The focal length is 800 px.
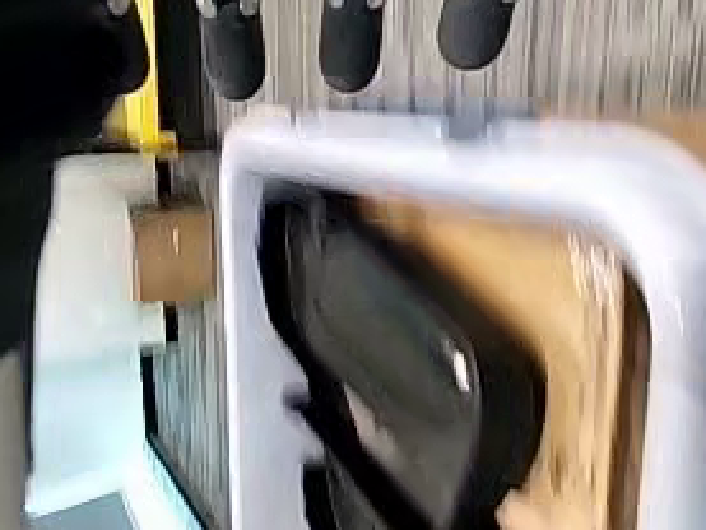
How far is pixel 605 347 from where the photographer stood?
1.162 feet

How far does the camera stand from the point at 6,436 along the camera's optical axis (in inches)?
3.43

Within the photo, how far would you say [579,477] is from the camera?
380 millimetres

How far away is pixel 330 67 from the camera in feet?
0.628

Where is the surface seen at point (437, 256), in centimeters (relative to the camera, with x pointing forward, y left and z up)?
(43.5, -4.4, 0.5)

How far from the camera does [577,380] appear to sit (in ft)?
1.211

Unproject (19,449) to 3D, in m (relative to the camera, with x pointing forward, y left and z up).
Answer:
(0.092, 0.039, -0.022)

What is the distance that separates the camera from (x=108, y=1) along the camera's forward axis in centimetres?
6.4

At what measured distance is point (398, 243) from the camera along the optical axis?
462 mm

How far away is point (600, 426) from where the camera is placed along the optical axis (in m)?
0.364

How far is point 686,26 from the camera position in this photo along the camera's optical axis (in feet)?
2.322

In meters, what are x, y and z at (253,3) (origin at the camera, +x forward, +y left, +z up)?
(0.161, 0.020, 0.054)
